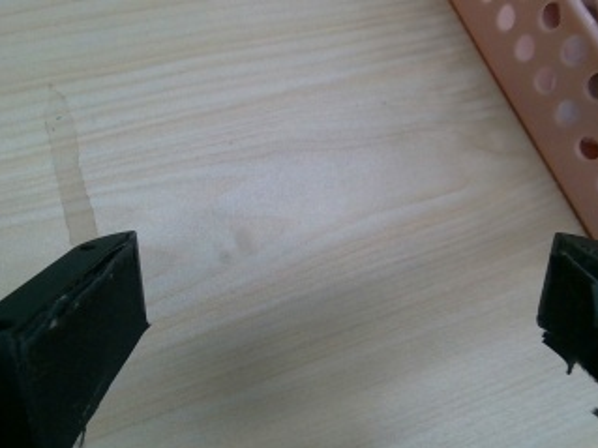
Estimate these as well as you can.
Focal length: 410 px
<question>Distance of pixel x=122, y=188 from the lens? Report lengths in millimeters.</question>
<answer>150 mm.</answer>
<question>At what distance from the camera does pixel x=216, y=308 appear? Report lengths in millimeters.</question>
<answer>140 mm.</answer>
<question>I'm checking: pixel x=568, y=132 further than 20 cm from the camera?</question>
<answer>No.</answer>
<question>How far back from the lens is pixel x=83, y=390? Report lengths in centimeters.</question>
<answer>6.9 cm.</answer>
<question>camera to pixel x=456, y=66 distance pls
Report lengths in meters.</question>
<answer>0.179 m.</answer>
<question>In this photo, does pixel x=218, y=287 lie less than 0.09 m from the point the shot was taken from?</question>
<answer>No.</answer>
